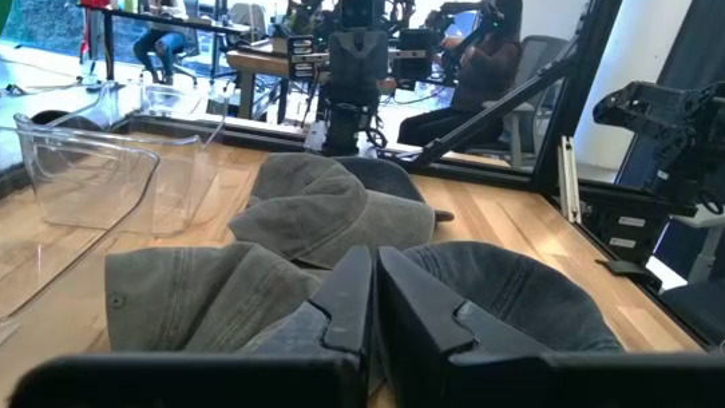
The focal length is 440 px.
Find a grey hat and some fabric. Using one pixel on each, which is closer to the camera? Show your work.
Grey hat: at (313, 214), depth ≈ 43.3 cm
Fabric: at (159, 42), depth ≈ 447.2 cm
Compare the depths: 43.3 < 447.2
Answer: grey hat
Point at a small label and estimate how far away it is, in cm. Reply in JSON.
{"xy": [634, 222], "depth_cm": 78.2}
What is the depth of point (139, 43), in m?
4.487
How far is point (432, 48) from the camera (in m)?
0.584
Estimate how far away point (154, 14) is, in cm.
429.8
